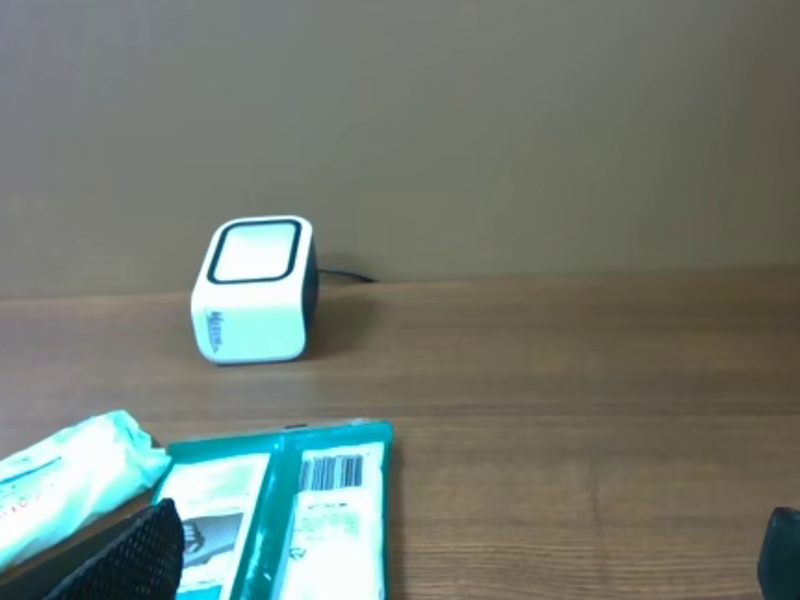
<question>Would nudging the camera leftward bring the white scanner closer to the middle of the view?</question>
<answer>Yes</answer>
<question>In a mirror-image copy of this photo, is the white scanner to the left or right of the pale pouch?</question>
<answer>Left</answer>
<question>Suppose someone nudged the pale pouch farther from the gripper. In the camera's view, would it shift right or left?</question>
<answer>Left</answer>
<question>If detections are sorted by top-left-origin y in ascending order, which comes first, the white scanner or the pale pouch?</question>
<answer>The white scanner</answer>
